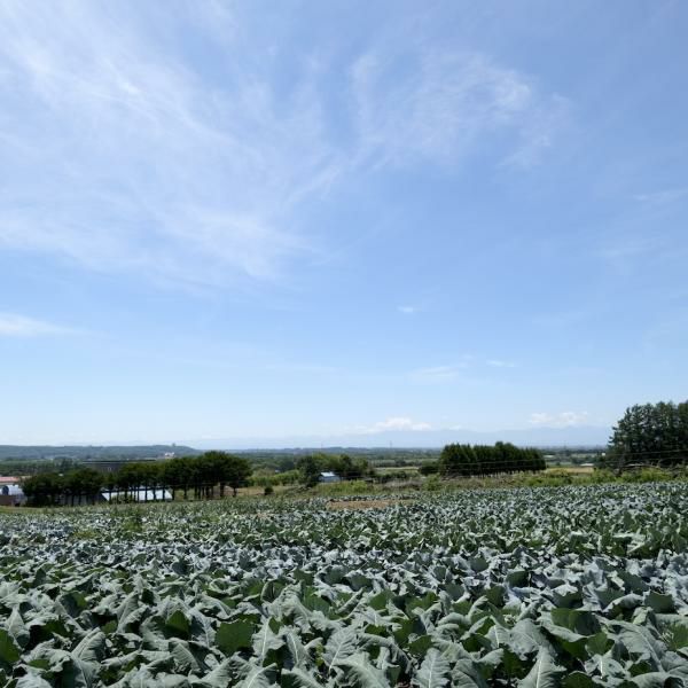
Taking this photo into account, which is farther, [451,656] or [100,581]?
[100,581]

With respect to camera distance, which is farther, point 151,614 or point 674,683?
point 151,614

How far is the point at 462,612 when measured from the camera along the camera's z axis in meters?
4.71

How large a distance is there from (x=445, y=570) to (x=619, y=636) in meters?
2.97

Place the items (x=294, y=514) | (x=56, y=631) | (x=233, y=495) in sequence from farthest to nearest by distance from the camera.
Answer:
(x=233, y=495), (x=294, y=514), (x=56, y=631)

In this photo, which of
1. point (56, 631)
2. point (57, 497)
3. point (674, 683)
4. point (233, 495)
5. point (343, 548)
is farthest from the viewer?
point (57, 497)

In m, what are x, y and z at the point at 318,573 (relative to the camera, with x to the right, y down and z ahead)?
(-0.31, 2.73, 6.79)

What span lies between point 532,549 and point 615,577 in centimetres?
339

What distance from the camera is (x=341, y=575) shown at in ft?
21.5

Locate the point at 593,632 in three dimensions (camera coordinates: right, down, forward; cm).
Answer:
(177, 204, 404)

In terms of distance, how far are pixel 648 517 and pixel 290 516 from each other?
41.7 feet

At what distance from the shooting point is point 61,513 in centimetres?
3522

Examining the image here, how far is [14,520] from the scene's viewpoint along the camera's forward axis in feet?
97.8

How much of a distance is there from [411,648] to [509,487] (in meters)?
34.0

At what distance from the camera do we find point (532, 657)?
11.6ft

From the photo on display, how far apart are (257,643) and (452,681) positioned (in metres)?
1.37

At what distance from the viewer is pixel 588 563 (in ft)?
23.1

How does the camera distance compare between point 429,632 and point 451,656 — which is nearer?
point 451,656

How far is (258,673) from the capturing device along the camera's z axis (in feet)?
10.8

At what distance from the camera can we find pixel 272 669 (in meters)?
3.40

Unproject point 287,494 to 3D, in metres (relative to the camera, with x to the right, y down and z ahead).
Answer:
(-4.64, 12.33, 46.69)

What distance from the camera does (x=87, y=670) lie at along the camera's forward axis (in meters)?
3.71

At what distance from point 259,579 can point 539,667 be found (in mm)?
4177
